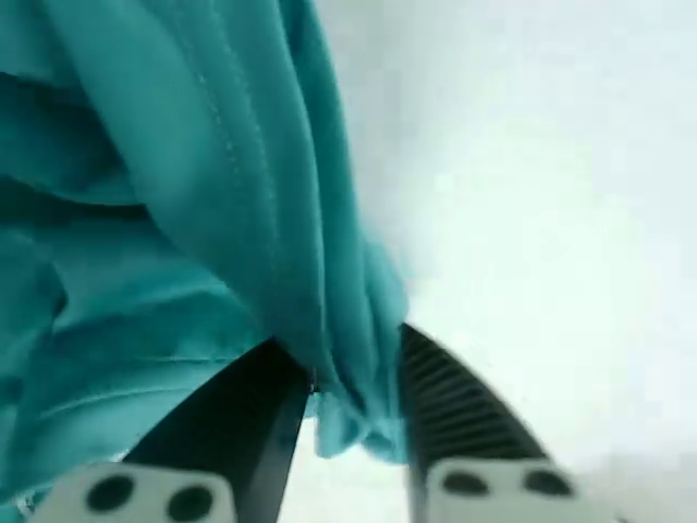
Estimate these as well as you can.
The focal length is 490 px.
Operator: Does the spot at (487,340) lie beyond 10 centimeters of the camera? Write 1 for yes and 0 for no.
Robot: 1
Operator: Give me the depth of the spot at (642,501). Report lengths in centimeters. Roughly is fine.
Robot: 19 centimeters, roughly.
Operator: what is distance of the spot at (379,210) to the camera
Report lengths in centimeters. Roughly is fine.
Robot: Around 15 centimeters.
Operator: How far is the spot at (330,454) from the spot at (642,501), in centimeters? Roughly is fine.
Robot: 13 centimeters
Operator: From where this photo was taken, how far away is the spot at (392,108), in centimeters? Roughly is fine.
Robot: The camera is 14 centimeters from the spot at (392,108).
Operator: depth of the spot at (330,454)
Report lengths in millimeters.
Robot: Its depth is about 170 millimeters.
